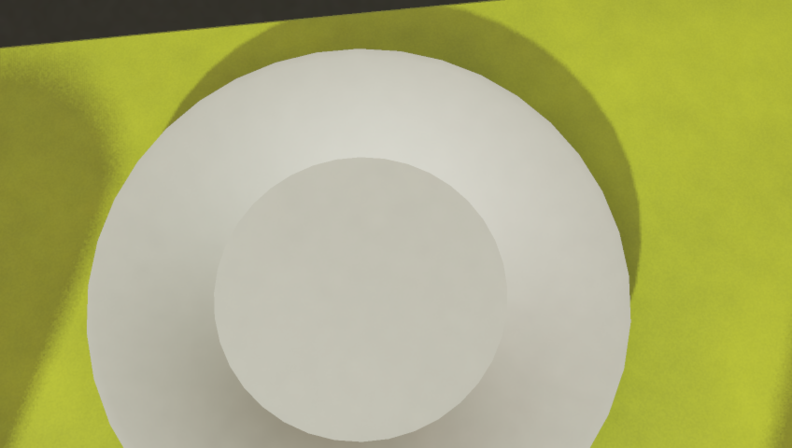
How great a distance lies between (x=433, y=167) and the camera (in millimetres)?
272

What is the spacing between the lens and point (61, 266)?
0.867 feet

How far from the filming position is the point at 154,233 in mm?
256

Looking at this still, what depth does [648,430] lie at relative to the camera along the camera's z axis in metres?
0.246

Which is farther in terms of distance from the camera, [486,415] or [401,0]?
[401,0]

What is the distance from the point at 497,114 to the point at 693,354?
0.104 m

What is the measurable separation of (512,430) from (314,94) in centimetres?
13.2

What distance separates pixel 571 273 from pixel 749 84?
0.358 ft

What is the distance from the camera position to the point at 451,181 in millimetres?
271

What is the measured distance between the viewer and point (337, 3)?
66.8 cm

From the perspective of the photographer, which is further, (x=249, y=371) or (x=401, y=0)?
(x=401, y=0)

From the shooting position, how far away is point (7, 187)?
27.4cm

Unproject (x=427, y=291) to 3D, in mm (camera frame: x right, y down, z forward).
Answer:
(10, 23, 258)

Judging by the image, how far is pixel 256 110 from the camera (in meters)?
0.271

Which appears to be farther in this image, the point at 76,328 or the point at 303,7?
the point at 303,7

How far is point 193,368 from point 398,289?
0.230 ft

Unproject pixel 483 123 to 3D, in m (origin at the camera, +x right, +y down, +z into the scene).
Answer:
(0.031, -0.035, 0.270)

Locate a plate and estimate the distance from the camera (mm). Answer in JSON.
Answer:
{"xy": [359, 269], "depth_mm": 260}
